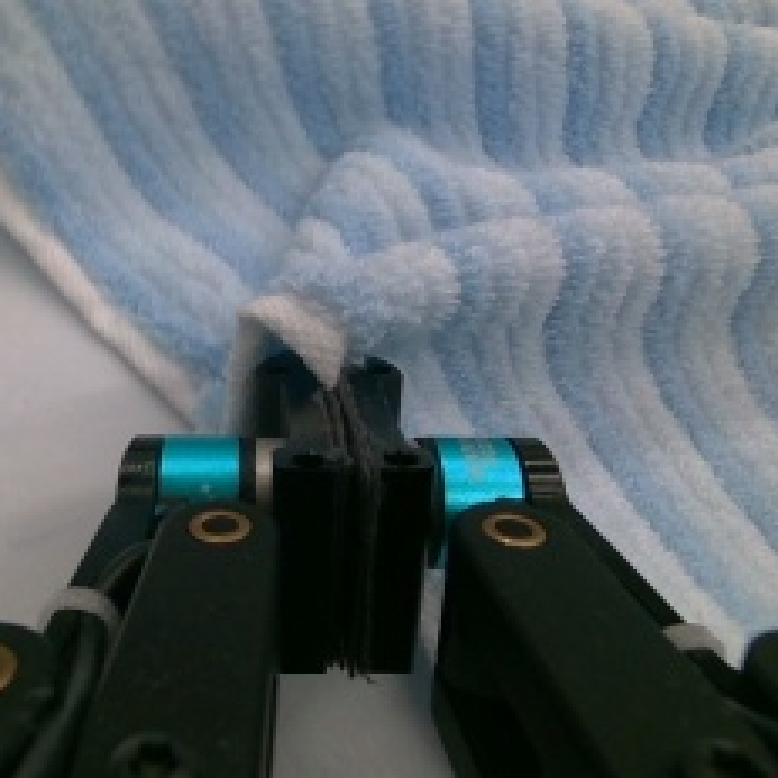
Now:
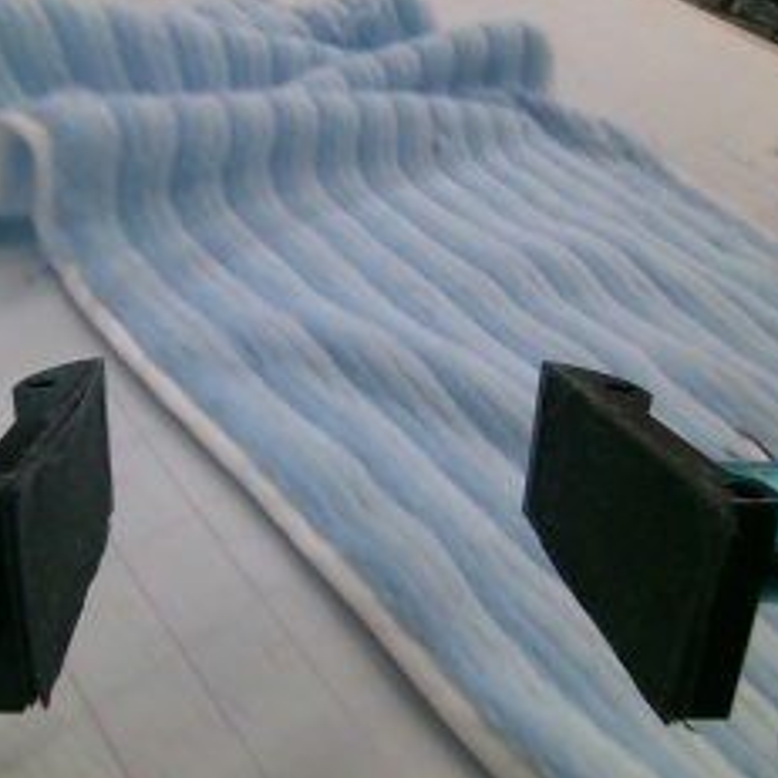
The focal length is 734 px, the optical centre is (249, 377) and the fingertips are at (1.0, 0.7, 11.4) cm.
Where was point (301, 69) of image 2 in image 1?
[768, 92]
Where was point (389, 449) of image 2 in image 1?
out of view
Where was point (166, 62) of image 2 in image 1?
[549, 82]
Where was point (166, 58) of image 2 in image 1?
[551, 76]
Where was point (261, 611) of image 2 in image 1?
out of view
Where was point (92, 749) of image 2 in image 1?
out of view
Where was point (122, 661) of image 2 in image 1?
out of view
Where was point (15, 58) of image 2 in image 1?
[301, 77]
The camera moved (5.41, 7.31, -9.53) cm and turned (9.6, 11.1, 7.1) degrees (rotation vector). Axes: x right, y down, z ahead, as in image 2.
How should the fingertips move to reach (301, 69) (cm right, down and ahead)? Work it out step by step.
Match in image 1: (768, 92)
Lens distortion: small
Without the rotation = (768, 92) rotated by (-9.6, -11.1, -7.1) degrees = (534, 203)
Shift in x = 534 − 301 = 233 px
Pixels from centre = 534 − 249 = 285 px
Depth = (focal length × move right − pixels from centre × move ahead) ÷ shift = (734 × 5.41 − 285 × (-9.53)) ÷ 233 = (3970.94 − (-2716.05)) ÷ 233 = 6686.99 ÷ 233 = 28.7 cm
Right of the camera = (x − centre x) × depth ÷ focal length = (301 − 249) × 28.7 ÷ 734 = 2.0 cm
Down from the camera = (y − centre y) × depth ÷ focal length = (69 − 377) × 28.7 ÷ 734 = -12.0 cm
Offset = (right, down, depth) − fingertips = (2.0, -12.0, 28.7) − (1.0, 0.7, 11.4) = (1.0, -12.7, 17.3) cm
If I closed now, would that point be between the fingertips? no
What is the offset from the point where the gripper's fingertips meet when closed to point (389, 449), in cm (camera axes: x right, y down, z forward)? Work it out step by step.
Match in image 1: out of view, so can't triangulate
Depth by eye ≈ 18.3 cm
Right of the camera = (x − centre x) × depth ÷ focal length = (389 − 249) × 18.3 ÷ 734 = 3.5 cm
Down from the camera = (y − centre y) × depth ÷ focal length = (449 − 377) × 18.3 ÷ 734 = 1.8 cm
Offset = (right, down, depth) − fingertips = (3.5, 1.8, 18.3) − (1.0, 0.7, 11.4) = (2.5, 1.1, 6.9) cm
If I closed now, would that point be between the fingertips? no
